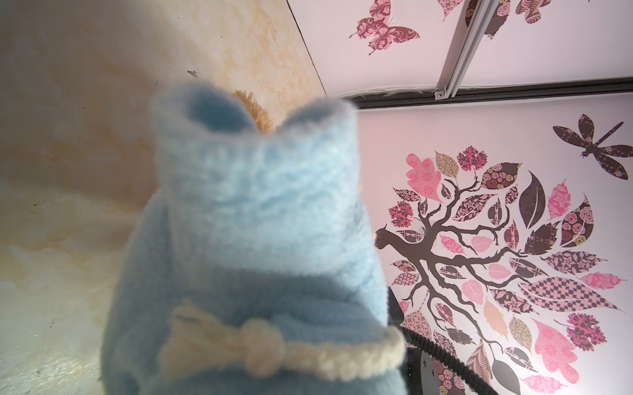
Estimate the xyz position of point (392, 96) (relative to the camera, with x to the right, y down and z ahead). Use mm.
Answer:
(276, -327, 842)

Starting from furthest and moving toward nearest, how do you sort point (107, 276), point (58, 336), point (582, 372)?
point (582, 372), point (107, 276), point (58, 336)

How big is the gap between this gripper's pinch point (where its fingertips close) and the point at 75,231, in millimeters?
192

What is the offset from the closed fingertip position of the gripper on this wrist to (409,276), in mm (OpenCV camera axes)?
(296, 221, 633)

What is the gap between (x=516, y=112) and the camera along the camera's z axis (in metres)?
0.720

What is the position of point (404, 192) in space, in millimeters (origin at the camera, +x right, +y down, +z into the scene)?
(297, 15, 776)

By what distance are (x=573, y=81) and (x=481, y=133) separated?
0.928 feet

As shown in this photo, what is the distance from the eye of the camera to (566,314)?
0.612 meters

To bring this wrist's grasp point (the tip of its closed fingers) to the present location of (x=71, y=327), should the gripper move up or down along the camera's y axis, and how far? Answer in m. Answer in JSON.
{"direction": "down", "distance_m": 0.045}

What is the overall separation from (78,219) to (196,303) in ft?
0.540

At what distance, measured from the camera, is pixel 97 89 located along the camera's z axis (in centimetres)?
17.1

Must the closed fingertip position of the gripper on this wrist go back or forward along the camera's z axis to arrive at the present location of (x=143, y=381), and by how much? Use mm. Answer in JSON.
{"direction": "back", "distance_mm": 38}

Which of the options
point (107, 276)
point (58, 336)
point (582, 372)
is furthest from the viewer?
point (582, 372)

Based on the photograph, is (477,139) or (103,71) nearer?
(103,71)

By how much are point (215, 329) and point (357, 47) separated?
2.436ft

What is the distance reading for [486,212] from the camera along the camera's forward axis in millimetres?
698

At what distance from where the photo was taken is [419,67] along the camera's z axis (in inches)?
28.18

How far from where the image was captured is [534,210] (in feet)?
2.183

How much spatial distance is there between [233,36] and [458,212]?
2.476ft

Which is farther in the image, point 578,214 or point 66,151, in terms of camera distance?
point 578,214

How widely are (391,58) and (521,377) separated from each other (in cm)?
93.9

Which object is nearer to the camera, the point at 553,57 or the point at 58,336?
the point at 58,336

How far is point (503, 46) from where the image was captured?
0.585 m

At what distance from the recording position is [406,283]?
0.727m

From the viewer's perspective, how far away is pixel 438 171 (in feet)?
2.482

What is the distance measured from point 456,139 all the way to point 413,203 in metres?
0.252

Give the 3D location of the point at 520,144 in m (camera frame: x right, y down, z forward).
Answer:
(0.639, -0.131, 0.703)
